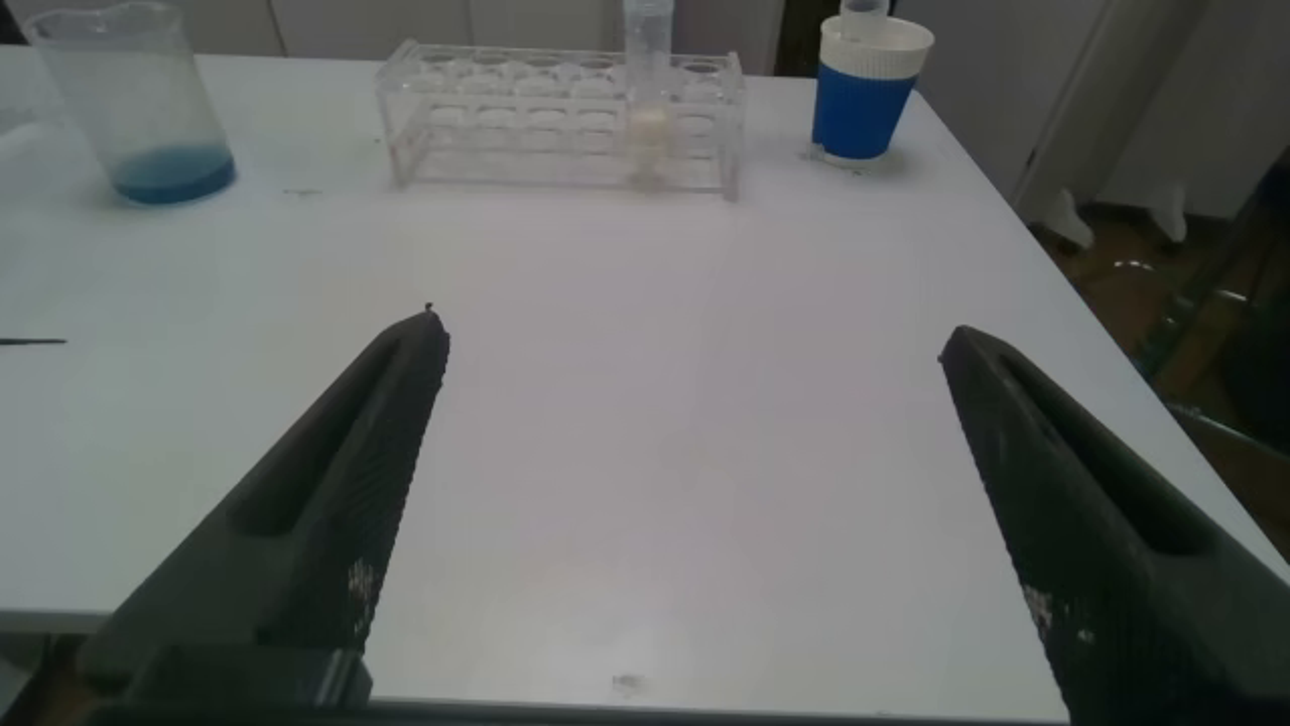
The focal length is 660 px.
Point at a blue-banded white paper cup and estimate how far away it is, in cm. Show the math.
Location: (871, 61)
Opposite edges: (819, 87), (907, 95)
Size in the image = sqrt((907 - 819)^2 + (95 - 87)^2) = 88 px
True size ≈ 6.2 cm
Depth = focal length * true size / size in the image = 660 * 6.2 / 88 = 46.5 cm
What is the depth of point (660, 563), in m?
0.248
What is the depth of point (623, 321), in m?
0.354
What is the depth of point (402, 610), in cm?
23.3
